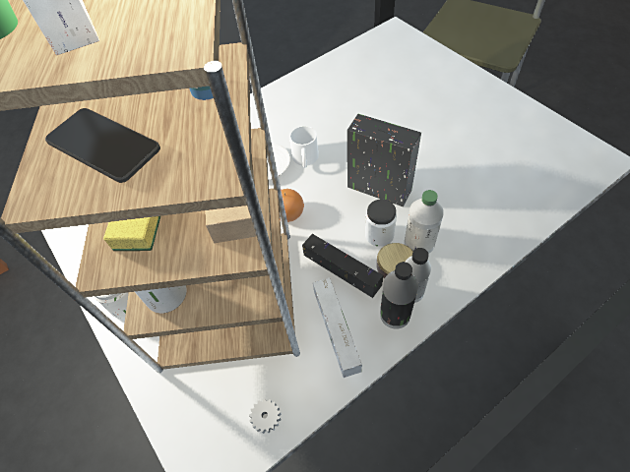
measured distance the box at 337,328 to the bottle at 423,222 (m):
0.278
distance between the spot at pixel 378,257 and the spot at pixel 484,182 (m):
0.362
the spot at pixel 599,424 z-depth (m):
1.549
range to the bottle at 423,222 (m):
0.939
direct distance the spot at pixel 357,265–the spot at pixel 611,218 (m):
1.571
